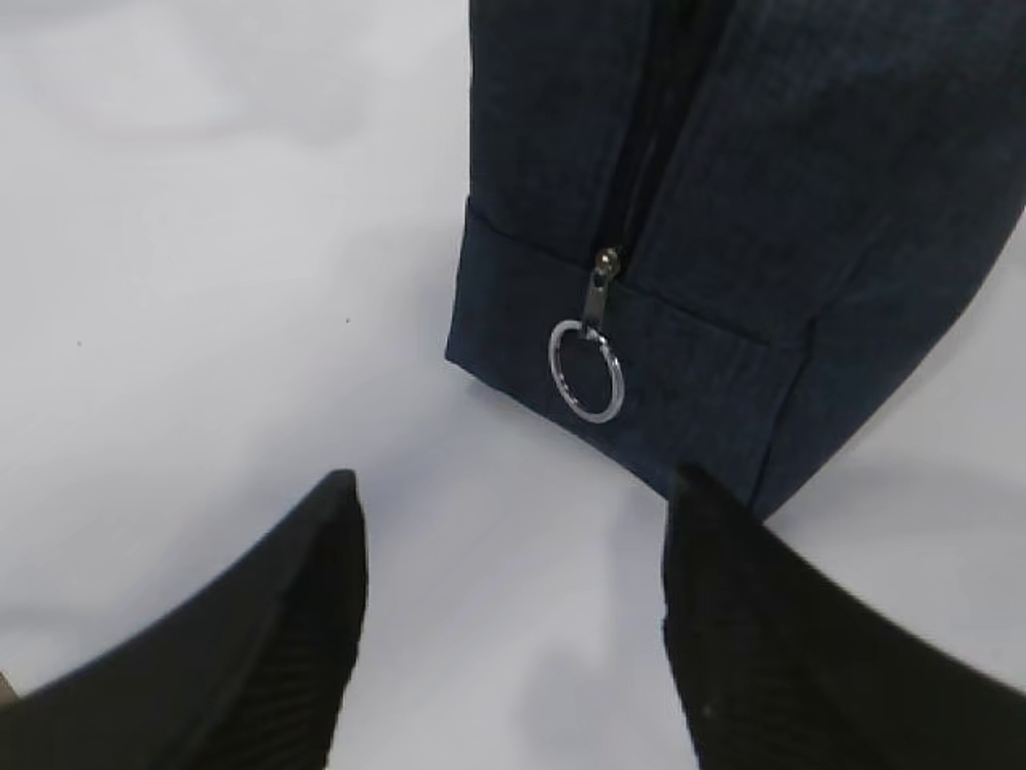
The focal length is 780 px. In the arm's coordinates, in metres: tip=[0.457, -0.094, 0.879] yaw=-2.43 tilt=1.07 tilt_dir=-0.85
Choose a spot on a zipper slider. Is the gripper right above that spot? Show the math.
Zipper slider: at (606, 263)
Where the gripper would land: (512, 720)
Error right in the picture ≈ 0.026 m
Error up in the picture ≈ 0.084 m
Picture right, in the arm's axes = (cos(yaw), sin(yaw)) = (cos(-2.43), sin(-2.43)) = (-0.757, -0.653)
Picture up, in the arm's axes = (-sin(yaw), cos(yaw)) = (0.653, -0.757)
Move = error right · picture right + error up · picture up = 0.026 · (-0.757, -0.653) + 0.084 · (0.653, -0.757) = (0.035, -0.081) m
Target = tip + move = (0.457, -0.094) + (0.035, -0.081) = (0.492, -0.175) m
Length of the move = √(0.035² + (-0.081)²) = 0.088 m
Lined up (within 0.02 m)? 0.088 ≥ 0.02, so no
